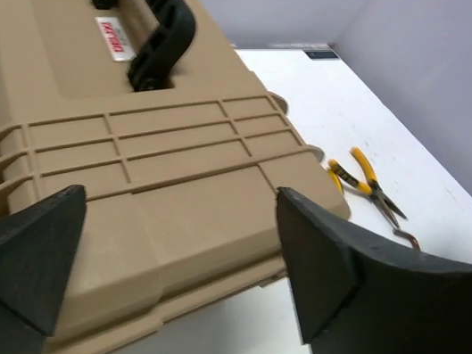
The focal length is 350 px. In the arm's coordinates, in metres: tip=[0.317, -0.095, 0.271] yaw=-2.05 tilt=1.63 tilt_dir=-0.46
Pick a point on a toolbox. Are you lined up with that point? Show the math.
Toolbox: pixel (102, 82)
Where the gripper would land if lowered vertically: (155, 239)
Offset right in the picture ≈ -0.049 m
Offset up in the picture ≈ 0.131 m
Picture right, in the arm's axes = (cos(yaw), sin(yaw)) = (cos(-2.05), sin(-2.05)) = (-0.461, -0.887)
Picture up, in the arm's axes = (-sin(yaw), cos(yaw)) = (0.887, -0.461)
Move = offset right × picture right + offset up × picture up = -0.049 × (-0.461, -0.887) + 0.131 × (0.887, -0.461) = (0.139, -0.017) m
New position = tip + move = (0.317, -0.095) + (0.139, -0.017) = (0.456, -0.112) m
Distance to move = √(0.139² + (-0.017)²) = 0.140 m
Lined up (within 0.02 m)? 0.140 ≥ 0.02, so no
